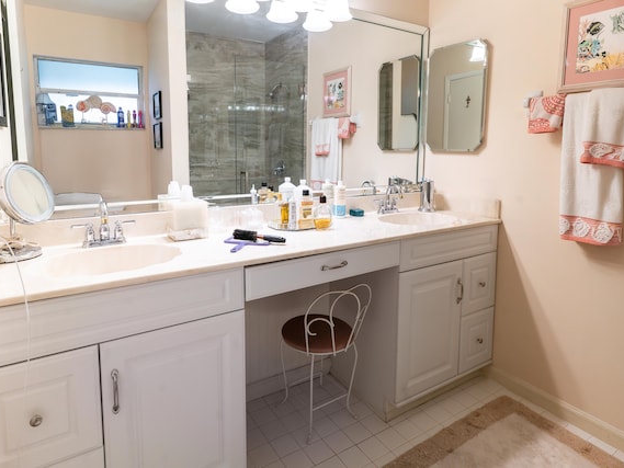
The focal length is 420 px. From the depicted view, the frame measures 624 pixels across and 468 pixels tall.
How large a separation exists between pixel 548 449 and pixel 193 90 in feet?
6.89

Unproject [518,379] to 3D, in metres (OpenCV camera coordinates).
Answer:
(1.05, 0.74, 2.16)

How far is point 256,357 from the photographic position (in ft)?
6.75

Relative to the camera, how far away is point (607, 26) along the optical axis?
167cm

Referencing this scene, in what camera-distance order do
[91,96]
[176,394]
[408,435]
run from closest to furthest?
[176,394]
[91,96]
[408,435]

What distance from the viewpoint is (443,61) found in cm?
237

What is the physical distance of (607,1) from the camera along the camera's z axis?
1665mm

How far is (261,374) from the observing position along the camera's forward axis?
6.87 feet

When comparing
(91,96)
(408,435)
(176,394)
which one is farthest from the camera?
(408,435)

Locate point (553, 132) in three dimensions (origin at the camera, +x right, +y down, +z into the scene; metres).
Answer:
(1.05, -0.44, 1.85)

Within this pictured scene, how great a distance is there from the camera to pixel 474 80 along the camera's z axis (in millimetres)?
2207

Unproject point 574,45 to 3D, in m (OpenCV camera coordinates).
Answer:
(1.09, -0.79, 1.77)

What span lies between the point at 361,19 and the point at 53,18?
4.77ft

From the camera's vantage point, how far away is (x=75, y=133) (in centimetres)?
152

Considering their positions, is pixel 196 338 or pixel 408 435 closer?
pixel 196 338

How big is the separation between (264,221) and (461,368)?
1223mm

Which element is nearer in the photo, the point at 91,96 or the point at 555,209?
the point at 91,96

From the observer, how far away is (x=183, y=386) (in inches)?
50.3

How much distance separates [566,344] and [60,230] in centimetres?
218

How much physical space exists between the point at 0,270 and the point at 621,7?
2.34 metres

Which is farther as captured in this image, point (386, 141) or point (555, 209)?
point (386, 141)

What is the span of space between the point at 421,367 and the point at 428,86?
1.59 metres

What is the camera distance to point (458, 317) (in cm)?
207
